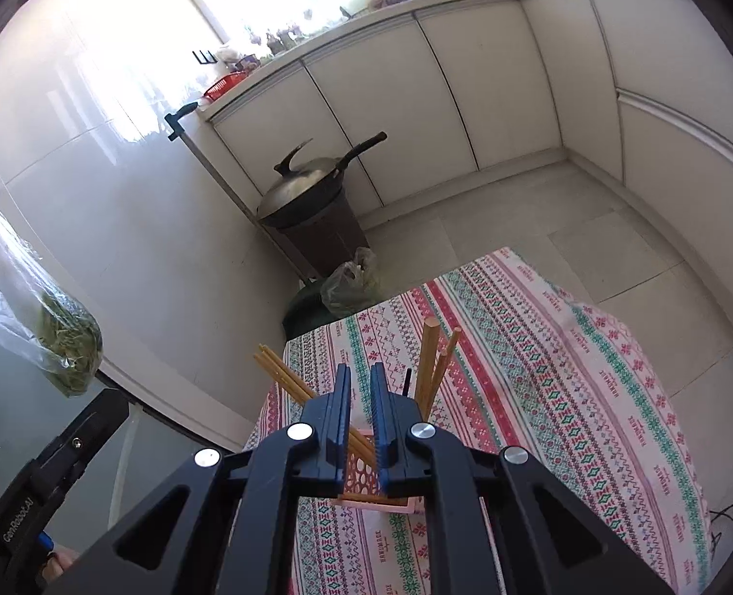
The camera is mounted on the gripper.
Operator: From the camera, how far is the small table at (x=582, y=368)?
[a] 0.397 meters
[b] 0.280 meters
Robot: b
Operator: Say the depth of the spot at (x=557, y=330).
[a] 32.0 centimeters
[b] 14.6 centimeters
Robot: a
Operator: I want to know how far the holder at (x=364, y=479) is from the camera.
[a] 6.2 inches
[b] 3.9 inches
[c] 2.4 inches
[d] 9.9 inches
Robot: d
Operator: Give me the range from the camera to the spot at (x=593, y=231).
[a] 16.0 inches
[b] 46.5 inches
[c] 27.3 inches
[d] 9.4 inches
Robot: c
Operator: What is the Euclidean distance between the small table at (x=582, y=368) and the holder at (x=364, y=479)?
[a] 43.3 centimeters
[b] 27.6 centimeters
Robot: b
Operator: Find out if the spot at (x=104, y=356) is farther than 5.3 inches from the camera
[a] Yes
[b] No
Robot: a
